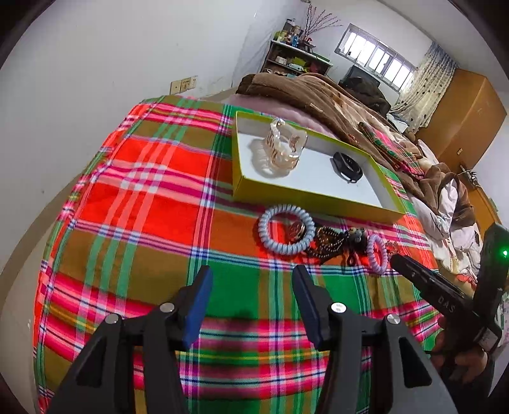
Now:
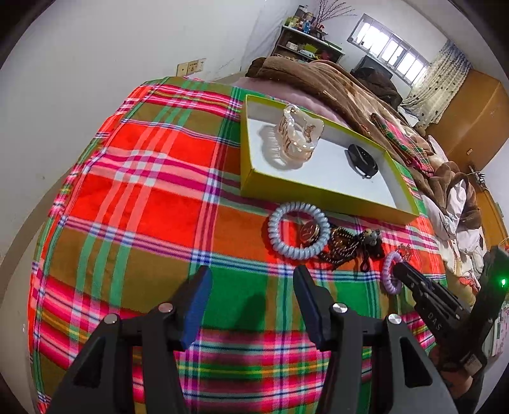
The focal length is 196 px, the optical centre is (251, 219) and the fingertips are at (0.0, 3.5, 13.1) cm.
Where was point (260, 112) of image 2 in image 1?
[249, 127]
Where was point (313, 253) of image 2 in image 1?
[300, 248]
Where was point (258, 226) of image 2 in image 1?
[249, 226]
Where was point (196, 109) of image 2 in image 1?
[191, 125]
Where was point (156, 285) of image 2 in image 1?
[159, 277]
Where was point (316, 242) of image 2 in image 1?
[302, 239]
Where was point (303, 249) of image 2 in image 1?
[290, 245]
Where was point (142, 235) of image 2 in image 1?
[147, 234]
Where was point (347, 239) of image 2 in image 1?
[333, 237]
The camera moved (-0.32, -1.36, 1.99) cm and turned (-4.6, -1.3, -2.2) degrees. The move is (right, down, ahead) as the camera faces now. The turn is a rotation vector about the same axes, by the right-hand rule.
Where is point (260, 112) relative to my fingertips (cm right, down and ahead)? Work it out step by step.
In image 1: (249, 127)
Lens distortion: too large to triangulate
Depth ≈ 24.2 cm
Right of the camera ≈ 1.2 cm
Down from the camera ≈ -14.8 cm
Offset = (right, down, depth) - fingertips = (1.2, -14.8, 24.2) - (0.0, 3.5, 13.1) = (1.2, -18.3, 11.1) cm
Between the fingers? no
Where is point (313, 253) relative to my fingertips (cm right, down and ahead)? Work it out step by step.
In image 1: (300, 248)
Lens distortion: small
Without the rotation = (300, 248) rotated by (4.6, 1.3, 2.2) degrees = (303, 234)
Parallax in y = 234 - 253 = -19 px
Pixels from centre = 234 - 219 = 15 px
Depth = (focal length × move down - pixels from centre × move ahead) / parallax = (196 × (-1.36) - 15 × 1.99) / (-19) = (-266.56 - 29.85) / (-19) = -296.41 / (-19) = 15.6 cm
Right of the camera ≈ 5.2 cm
Down from the camera ≈ 2.8 cm
Offset = (right, down, depth) - fingertips = (5.2, 2.8, 15.6) - (0.0, 3.5, 13.1) = (5.2, -0.7, 2.5) cm
Between the fingers? no
